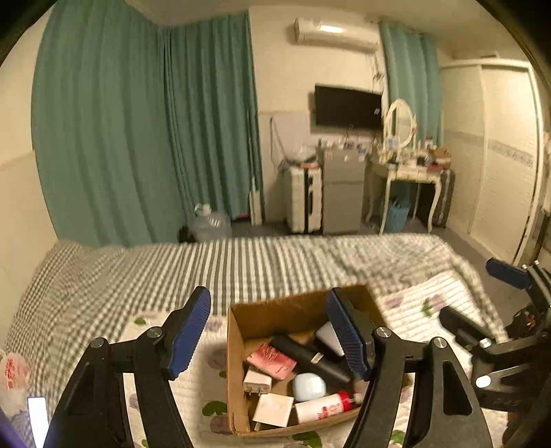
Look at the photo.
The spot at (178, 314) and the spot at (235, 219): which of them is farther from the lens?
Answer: The spot at (235, 219) is further.
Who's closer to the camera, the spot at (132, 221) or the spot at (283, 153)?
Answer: The spot at (132, 221) is closer.
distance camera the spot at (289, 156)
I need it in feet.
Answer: The spot at (289, 156) sits about 6.3 feet away.
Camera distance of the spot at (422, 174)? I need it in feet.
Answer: Looks like 5.3 feet.
